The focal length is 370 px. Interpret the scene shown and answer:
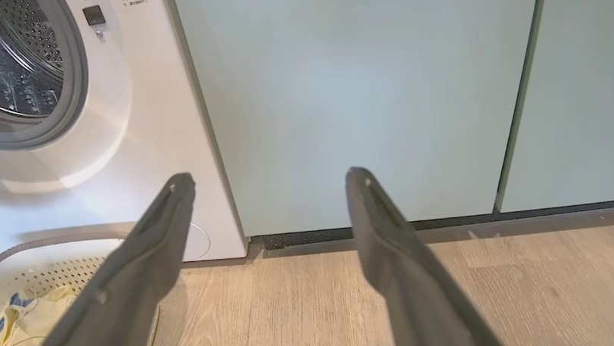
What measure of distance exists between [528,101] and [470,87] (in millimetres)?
86

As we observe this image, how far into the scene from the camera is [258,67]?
0.457 m

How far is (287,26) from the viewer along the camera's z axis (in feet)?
1.398

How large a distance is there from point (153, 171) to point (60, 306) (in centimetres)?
29.1

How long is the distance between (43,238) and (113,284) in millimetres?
742

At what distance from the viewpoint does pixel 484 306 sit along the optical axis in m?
0.624

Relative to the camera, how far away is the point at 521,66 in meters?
0.480

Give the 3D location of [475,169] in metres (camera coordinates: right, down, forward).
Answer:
(0.251, -0.007, 0.583)

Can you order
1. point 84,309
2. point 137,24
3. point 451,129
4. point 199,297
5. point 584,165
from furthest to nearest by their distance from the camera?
point 199,297 > point 584,165 > point 451,129 > point 137,24 > point 84,309

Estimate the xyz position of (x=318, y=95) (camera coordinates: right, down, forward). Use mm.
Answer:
(15, -103, 486)

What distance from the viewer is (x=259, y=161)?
0.551 metres

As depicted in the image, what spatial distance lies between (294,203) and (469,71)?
317 mm

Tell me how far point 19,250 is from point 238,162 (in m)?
0.424

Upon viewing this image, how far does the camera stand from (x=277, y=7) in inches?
16.20

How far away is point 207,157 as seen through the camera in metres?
0.542

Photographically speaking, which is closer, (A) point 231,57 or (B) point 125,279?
(B) point 125,279

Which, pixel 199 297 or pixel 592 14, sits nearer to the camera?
pixel 592 14

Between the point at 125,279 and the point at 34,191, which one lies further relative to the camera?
the point at 34,191

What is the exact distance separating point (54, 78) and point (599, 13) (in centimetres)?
72.5

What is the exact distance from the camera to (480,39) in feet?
1.488

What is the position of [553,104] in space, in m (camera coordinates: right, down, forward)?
(0.332, -0.093, 0.519)

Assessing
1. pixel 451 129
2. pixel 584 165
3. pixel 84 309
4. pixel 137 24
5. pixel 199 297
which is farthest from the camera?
pixel 199 297

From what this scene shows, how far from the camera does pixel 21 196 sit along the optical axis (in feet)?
1.921
